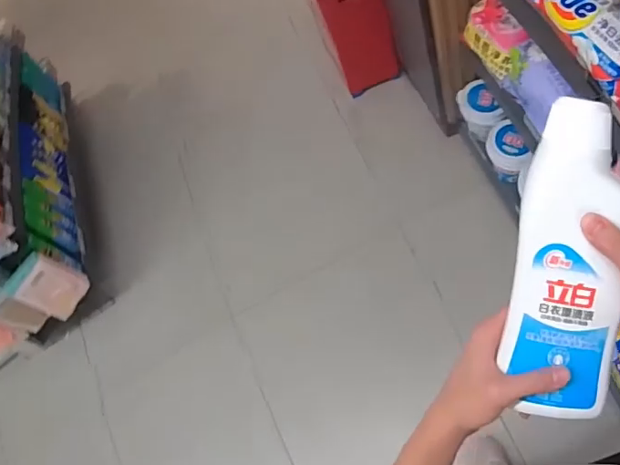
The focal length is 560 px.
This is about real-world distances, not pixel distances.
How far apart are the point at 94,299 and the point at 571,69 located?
5.942ft

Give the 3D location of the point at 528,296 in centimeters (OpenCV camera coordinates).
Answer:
(15.6, 4.4, 37.8)

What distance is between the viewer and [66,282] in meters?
1.743

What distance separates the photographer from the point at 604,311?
0.356 m

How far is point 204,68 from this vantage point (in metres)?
2.398

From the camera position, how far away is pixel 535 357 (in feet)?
1.261

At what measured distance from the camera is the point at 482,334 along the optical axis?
42.2 centimetres

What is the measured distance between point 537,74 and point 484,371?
2.620ft

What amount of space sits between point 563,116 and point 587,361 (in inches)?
7.22

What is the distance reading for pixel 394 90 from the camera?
1961 mm

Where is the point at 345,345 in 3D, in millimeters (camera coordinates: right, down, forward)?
(107, 348, 1717)

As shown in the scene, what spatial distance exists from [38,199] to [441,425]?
1.656 metres

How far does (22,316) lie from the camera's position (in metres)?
1.699

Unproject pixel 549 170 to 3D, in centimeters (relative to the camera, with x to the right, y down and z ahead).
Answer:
(15.9, -4.6, 35.5)

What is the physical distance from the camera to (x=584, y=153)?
335 mm

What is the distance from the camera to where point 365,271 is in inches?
71.03
